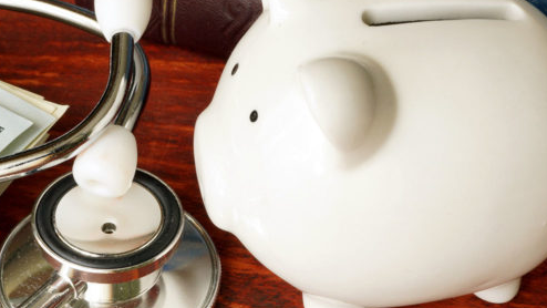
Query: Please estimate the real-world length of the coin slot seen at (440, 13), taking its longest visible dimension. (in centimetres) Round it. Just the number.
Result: 3
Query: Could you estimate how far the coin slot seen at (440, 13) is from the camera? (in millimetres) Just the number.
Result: 239
